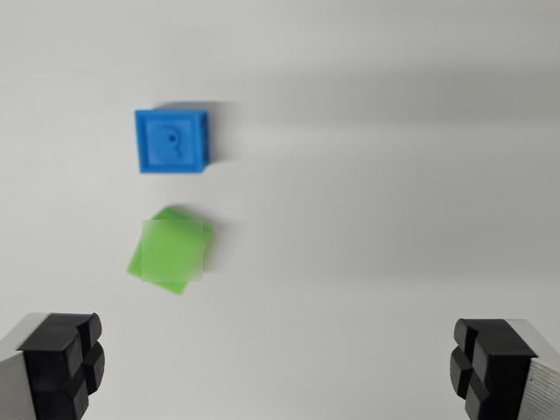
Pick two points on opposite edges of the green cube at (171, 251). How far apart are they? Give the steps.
Real span ≈ 7.9 cm
Edge pixels: (160, 286), (184, 212)
Apparent span = sqrt((184 - 160)^2 + (286 - 212)^2) = 78 px
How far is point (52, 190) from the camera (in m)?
0.440
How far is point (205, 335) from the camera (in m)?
0.477
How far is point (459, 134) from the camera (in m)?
0.436
